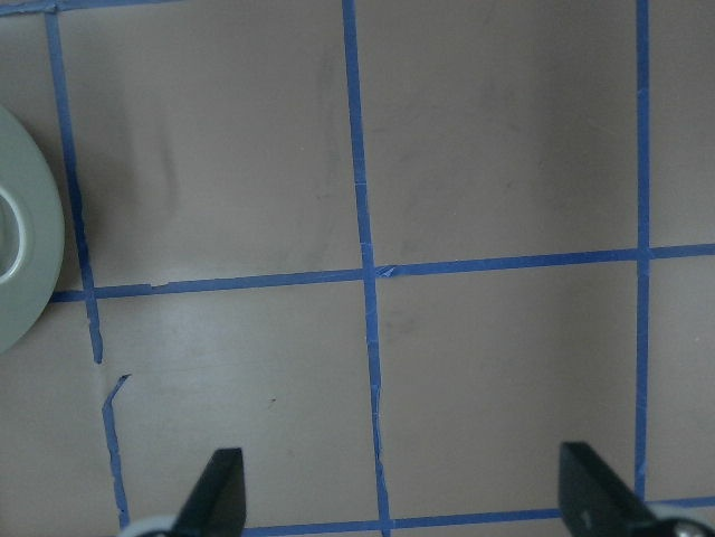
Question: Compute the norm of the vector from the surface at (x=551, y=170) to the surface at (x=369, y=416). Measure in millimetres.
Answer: About 267 millimetres

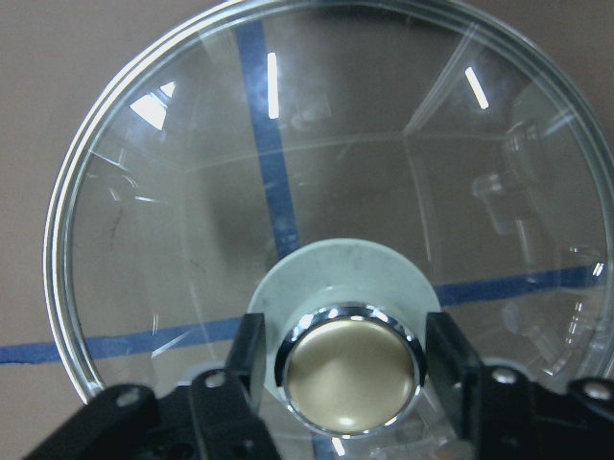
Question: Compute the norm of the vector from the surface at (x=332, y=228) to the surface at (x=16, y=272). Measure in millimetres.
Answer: About 148 millimetres

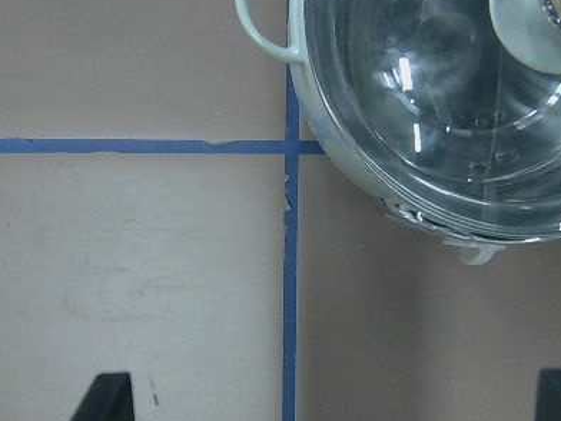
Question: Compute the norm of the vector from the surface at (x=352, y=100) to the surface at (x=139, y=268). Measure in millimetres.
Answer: About 227 millimetres

